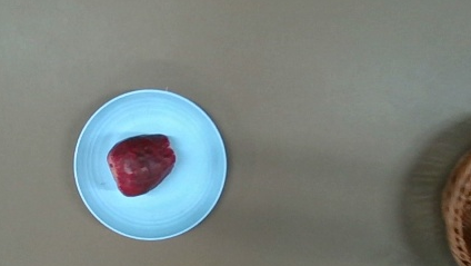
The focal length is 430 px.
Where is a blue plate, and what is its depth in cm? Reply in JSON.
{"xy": [182, 200], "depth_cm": 58.7}
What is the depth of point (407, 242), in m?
0.616
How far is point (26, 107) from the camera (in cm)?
57.3
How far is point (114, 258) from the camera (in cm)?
60.9
